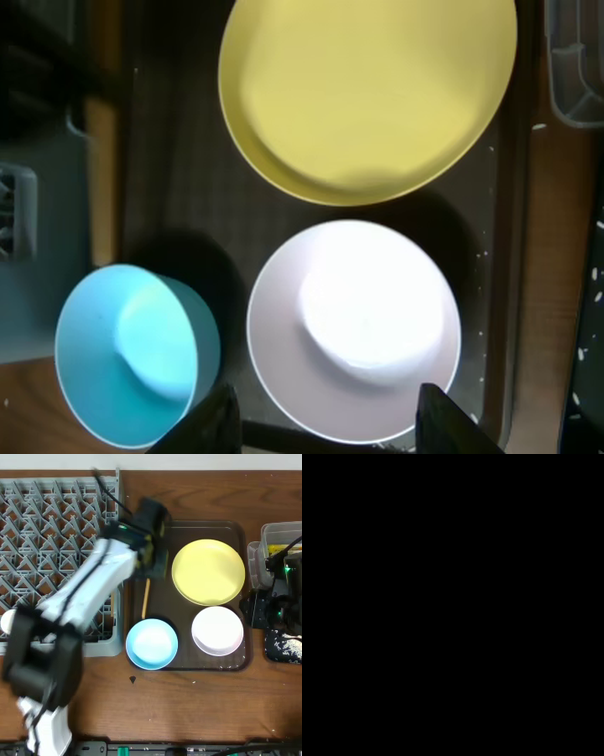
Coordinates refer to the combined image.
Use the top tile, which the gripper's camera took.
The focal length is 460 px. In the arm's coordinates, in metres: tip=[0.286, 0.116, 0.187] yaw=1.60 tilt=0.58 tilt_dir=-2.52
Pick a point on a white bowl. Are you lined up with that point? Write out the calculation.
White bowl: pixel (354, 330)
Where the gripper would land: (432, 327)
Offset right in the image ≈ -0.049 m
Offset up in the image ≈ -0.006 m
Image right, in the arm's axes = (cos(yaw), sin(yaw)) = (cos(1.60), sin(1.60)) = (-0.029, 1.000)
Image up, in the arm's axes = (-sin(yaw), cos(yaw)) = (-1.000, -0.029)
Move = offset right × image right + offset up × image up = -0.049 × (-0.029, 1.000) + (-0.006) × (-1.000, -0.029) = (0.007, -0.049) m
Goal = tip + move = (0.286, 0.116) + (0.007, -0.049) = (0.293, 0.067) m
Length of the move = √(0.007² + (-0.049)²) = 0.049 m
Lined up (within 0.02 m)? 0.049 ≥ 0.02, so no
